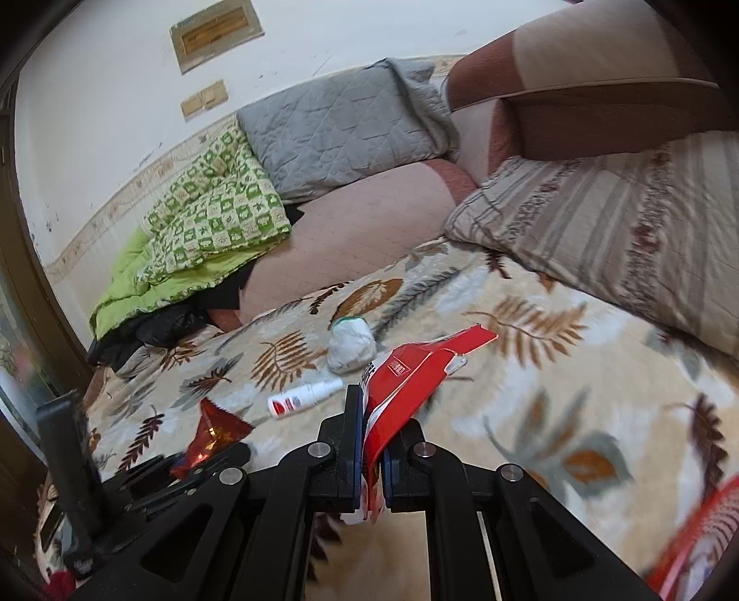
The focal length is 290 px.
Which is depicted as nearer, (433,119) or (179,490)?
(179,490)

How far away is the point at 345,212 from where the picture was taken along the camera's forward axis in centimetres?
65.8

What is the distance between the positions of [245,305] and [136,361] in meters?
0.35

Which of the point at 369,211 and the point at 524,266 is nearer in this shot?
the point at 524,266

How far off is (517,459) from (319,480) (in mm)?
196

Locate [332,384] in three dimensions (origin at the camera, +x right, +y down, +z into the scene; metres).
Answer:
(-0.040, 0.082, 0.347)

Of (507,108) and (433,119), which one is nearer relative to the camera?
(507,108)

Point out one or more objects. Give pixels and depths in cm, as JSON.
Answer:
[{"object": "flattened red-and-white cardboard box", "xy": [415, 375], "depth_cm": 11.4}, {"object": "leaf-patterned blanket", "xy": [554, 398], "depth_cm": 22.0}, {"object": "small white spray bottle", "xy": [302, 396], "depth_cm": 33.2}, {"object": "crumpled white wad", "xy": [349, 348], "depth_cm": 34.6}]

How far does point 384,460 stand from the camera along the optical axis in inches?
3.31

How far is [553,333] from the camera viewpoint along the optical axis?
0.944ft

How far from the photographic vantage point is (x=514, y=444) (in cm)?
20.4

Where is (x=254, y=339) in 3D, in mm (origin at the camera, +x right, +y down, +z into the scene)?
(-223, 41, 542)

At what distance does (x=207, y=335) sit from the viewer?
0.65 meters

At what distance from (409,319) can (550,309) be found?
0.687ft

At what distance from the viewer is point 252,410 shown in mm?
363

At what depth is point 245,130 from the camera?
24.83 inches

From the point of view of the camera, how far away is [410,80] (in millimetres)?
572

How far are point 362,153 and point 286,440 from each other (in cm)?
71.7
